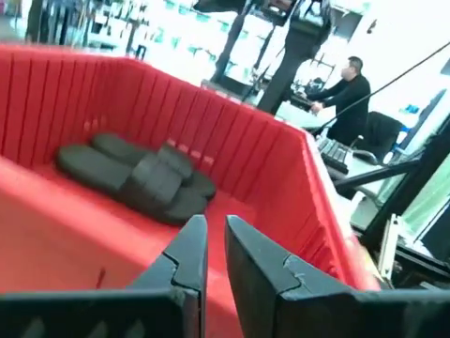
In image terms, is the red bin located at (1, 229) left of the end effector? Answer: Yes.
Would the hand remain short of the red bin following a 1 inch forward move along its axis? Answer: Yes.
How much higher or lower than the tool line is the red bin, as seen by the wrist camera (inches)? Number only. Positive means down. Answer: 1.3
